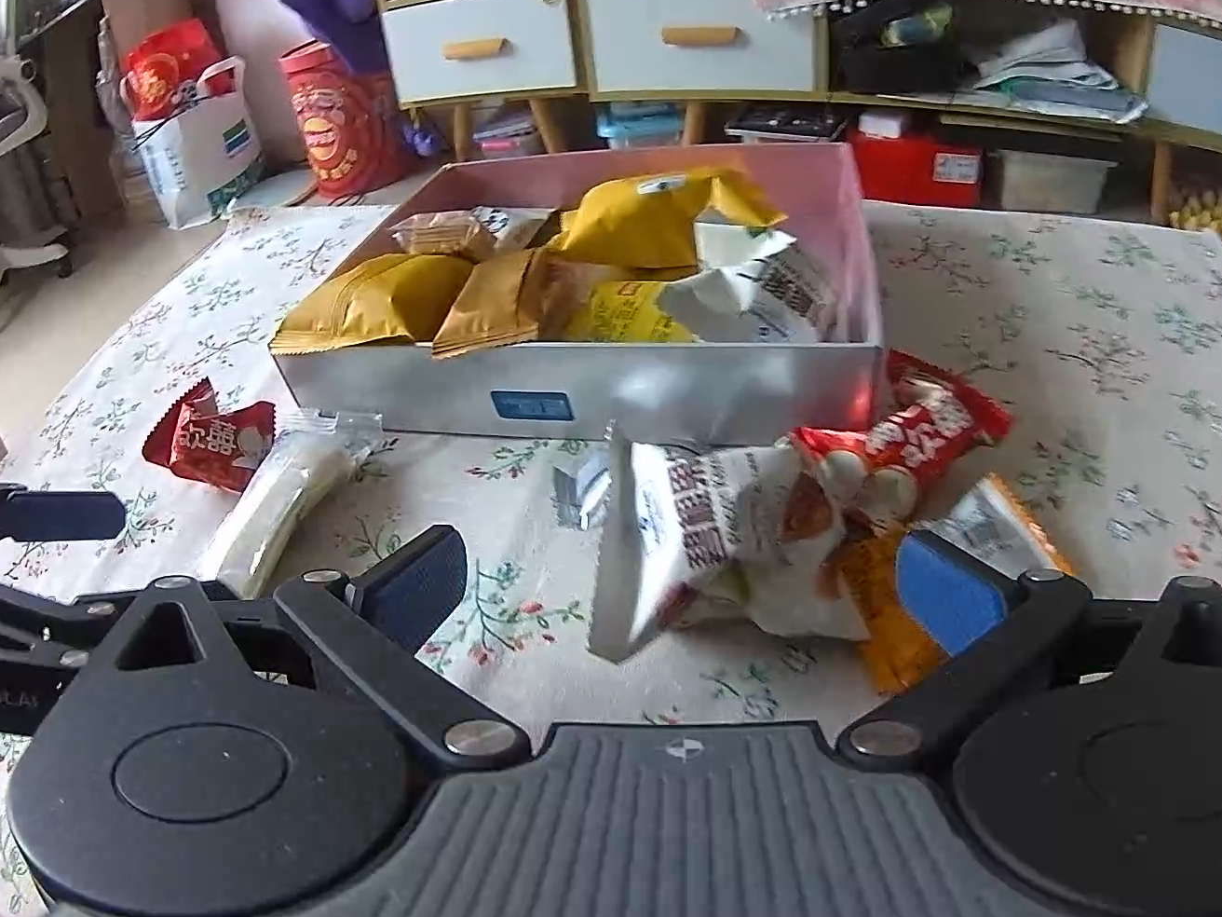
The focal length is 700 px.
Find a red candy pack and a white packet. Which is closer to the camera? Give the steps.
Red candy pack: pixel (878, 470), depth ≈ 22.0 cm
White packet: pixel (733, 533), depth ≈ 17.4 cm
Comparison: 17.4 < 22.0
Answer: white packet
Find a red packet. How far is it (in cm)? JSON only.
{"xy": [206, 444], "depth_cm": 24.1}
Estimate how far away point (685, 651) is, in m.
0.19
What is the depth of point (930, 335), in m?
0.31
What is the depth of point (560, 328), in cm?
27.8
